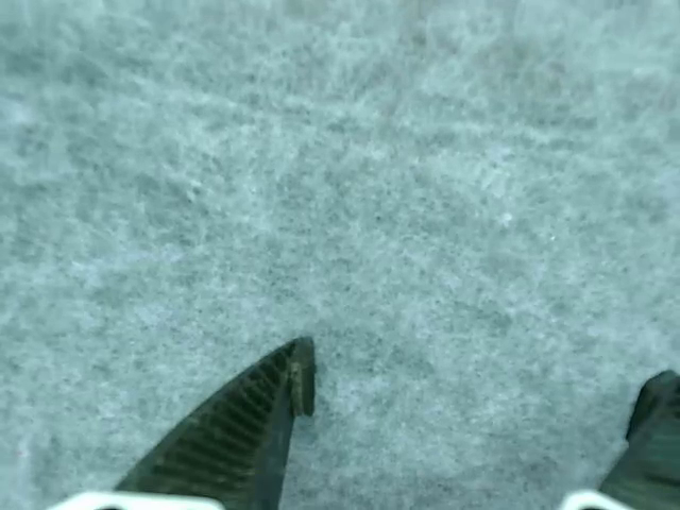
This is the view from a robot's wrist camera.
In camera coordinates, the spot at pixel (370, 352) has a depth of 11.9 cm.
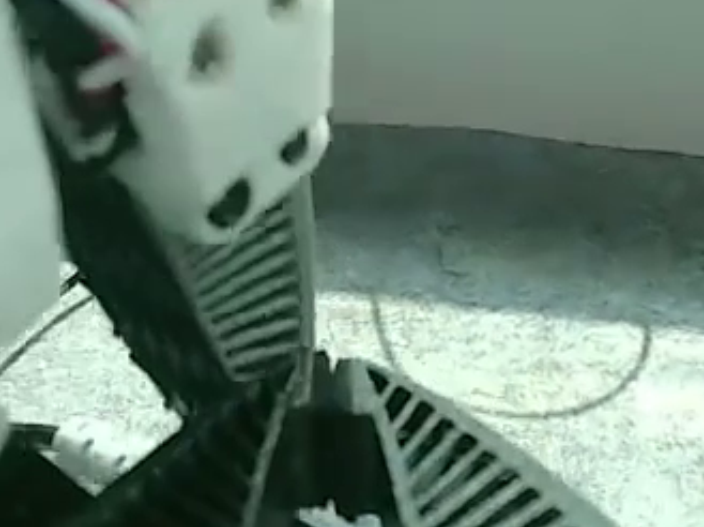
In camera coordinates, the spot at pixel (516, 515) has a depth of 9.5 cm.
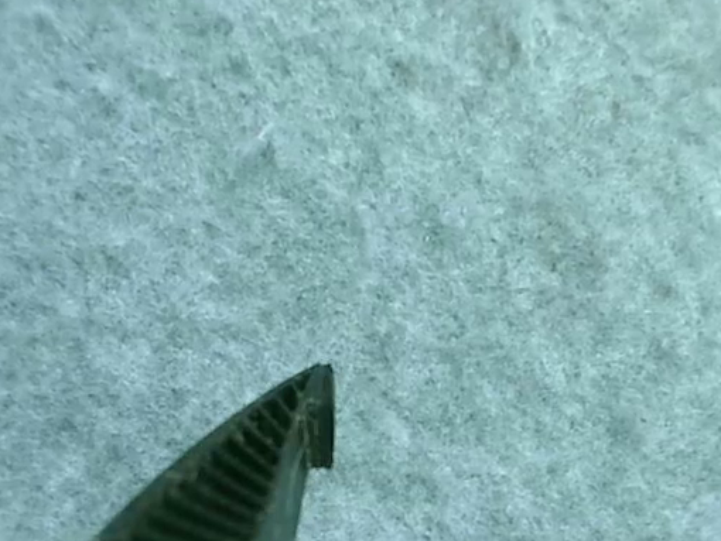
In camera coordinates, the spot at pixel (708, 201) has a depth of 18.2 cm.
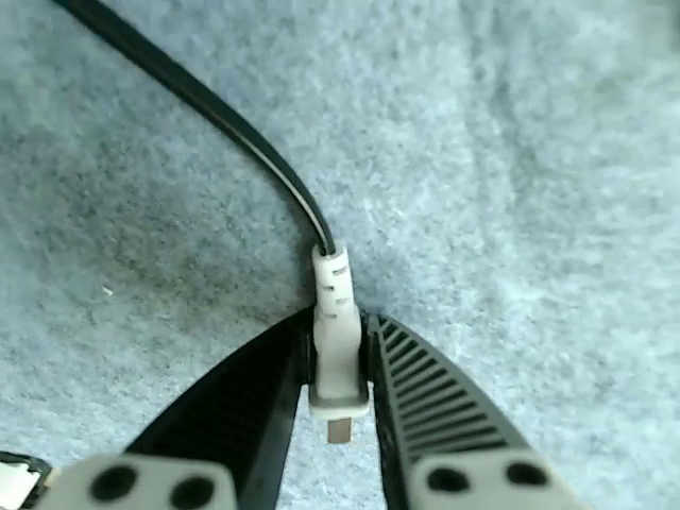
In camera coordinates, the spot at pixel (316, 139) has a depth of 10.2 cm.
